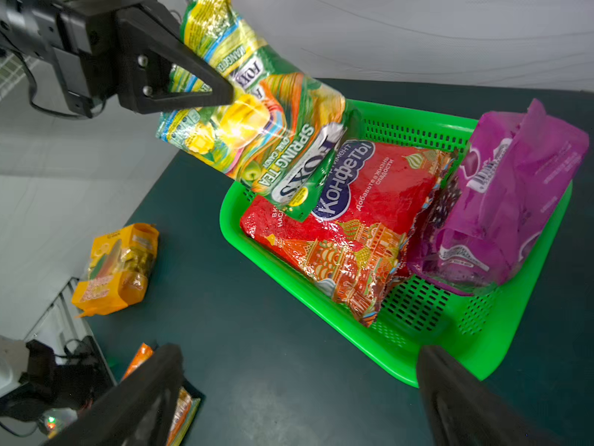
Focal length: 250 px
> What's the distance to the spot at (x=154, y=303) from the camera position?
49.8 centimetres
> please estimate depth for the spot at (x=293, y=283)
30.7 centimetres
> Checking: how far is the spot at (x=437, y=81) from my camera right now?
45.6 centimetres
